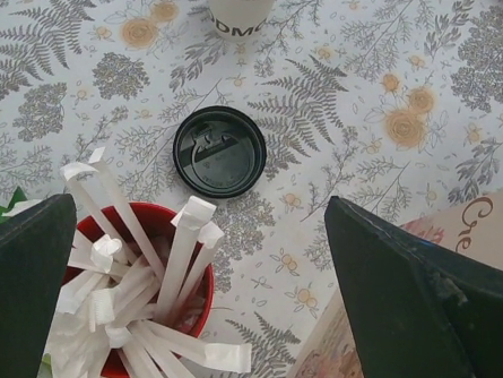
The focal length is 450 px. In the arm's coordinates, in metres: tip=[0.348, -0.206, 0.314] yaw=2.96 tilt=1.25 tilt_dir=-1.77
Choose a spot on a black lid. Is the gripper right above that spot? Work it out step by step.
Black lid: pixel (219, 148)
Going straight down, the gripper lands at: (191, 258)
Error right in the picture ≈ 0.030 m
Error up in the picture ≈ 0.131 m
Picture right, in the arm's axes = (cos(yaw), sin(yaw)) = (cos(2.96), sin(2.96)) = (-0.984, 0.181)
Picture up, in the arm's axes = (-sin(yaw), cos(yaw)) = (-0.181, -0.984)
Move = error right × picture right + error up × picture up = 0.030 × (-0.984, 0.181) + 0.131 × (-0.181, -0.984) = (-0.053, -0.123) m
Goal = tip + move = (0.348, -0.206) + (-0.053, -0.123) = (0.295, -0.329) m
Distance to move = √((-0.053)² + (-0.123)²) = 0.134 m
Lined up (within 0.02 m)? 0.134 ≥ 0.02, so no
